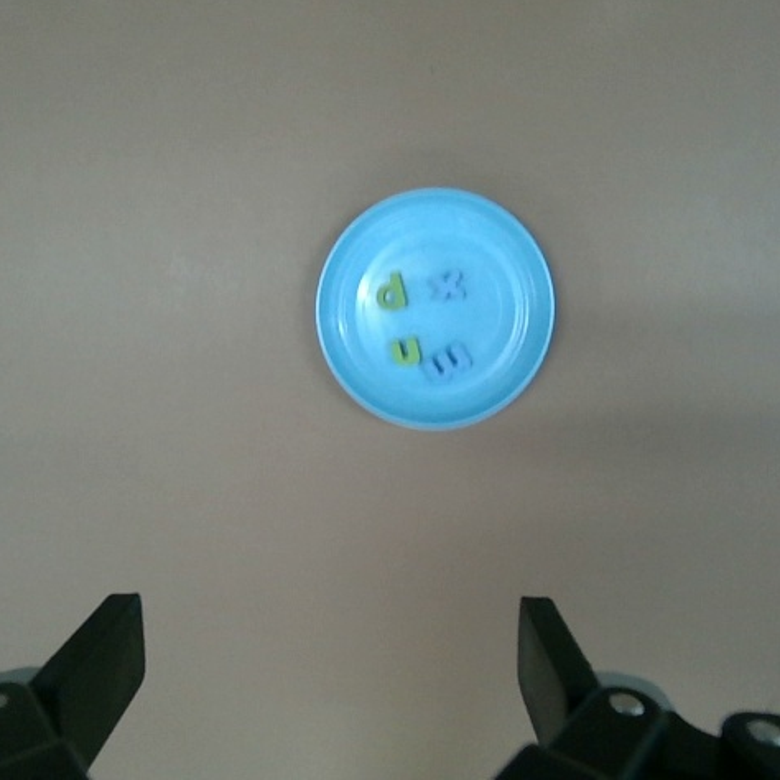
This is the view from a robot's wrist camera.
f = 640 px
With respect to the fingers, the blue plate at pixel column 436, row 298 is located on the right.
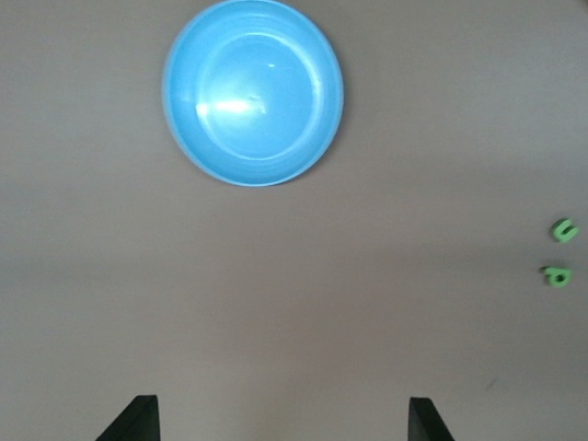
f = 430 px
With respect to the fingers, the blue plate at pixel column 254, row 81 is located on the left.
